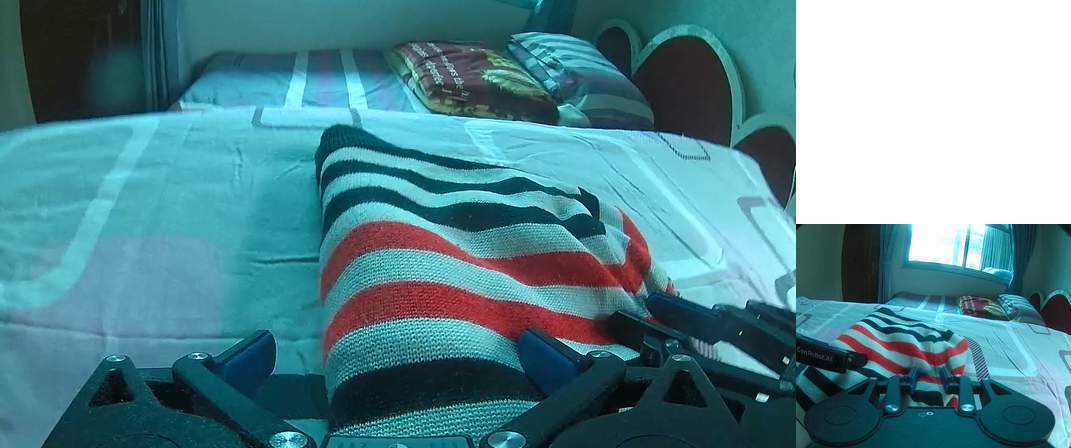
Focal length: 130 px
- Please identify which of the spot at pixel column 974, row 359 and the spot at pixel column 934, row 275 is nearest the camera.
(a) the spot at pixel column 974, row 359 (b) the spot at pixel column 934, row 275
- a
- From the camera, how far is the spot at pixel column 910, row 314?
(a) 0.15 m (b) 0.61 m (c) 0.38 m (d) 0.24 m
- c
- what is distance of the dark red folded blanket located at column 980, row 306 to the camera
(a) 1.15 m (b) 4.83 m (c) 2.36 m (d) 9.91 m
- a
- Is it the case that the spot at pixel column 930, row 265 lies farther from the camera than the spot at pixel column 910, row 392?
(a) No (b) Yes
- b
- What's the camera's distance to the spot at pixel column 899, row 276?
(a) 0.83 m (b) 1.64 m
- b
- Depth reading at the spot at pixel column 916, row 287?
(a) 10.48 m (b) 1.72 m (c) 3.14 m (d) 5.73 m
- b
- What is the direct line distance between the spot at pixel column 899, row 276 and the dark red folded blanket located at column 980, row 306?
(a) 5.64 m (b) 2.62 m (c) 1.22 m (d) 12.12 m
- c
